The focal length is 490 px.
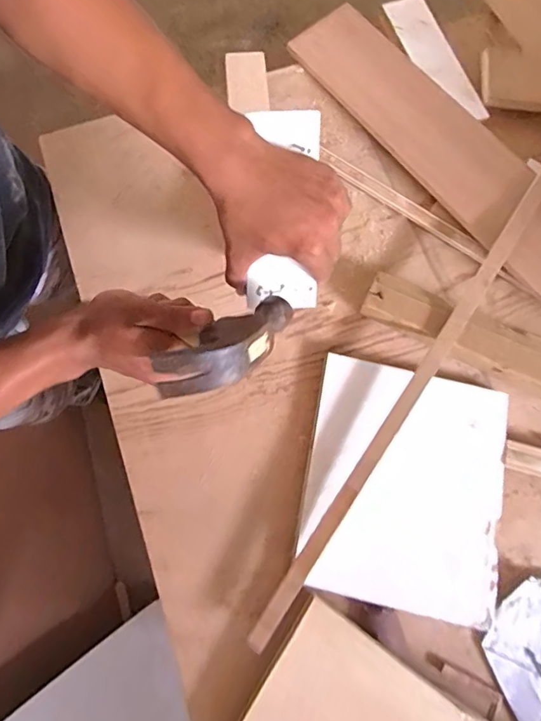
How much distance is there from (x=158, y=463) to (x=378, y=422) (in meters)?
0.250

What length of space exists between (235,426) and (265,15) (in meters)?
1.571

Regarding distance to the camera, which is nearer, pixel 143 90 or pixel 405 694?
pixel 143 90

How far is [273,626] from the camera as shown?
53.2 centimetres

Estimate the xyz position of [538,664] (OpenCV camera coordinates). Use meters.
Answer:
(0.259, 0.292, 0.588)

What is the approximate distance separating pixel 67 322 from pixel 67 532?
1.005 m

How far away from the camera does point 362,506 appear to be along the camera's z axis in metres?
0.566

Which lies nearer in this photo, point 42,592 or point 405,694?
point 405,694

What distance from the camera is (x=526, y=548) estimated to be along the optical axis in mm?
602

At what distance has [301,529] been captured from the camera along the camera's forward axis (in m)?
0.555

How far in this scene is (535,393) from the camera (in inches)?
24.18

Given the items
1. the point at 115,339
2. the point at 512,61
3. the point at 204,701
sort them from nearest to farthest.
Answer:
the point at 115,339, the point at 204,701, the point at 512,61

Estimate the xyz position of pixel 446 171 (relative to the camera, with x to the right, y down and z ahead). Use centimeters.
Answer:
(22.0, -24.2, 62.0)

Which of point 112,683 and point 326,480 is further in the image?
point 112,683

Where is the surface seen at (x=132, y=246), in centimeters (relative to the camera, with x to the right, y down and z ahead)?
(-17.3, -14.4, 58.1)

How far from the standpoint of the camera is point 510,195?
2.025 ft

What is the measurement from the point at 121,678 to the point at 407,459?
960 millimetres

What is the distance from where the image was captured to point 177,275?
580 millimetres

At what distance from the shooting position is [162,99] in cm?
31.7

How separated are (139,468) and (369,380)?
276 mm

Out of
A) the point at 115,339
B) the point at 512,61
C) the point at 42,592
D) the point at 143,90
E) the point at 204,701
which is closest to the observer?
the point at 143,90

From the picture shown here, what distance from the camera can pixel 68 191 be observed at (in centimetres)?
57.1

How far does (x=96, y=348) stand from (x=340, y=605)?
361 mm
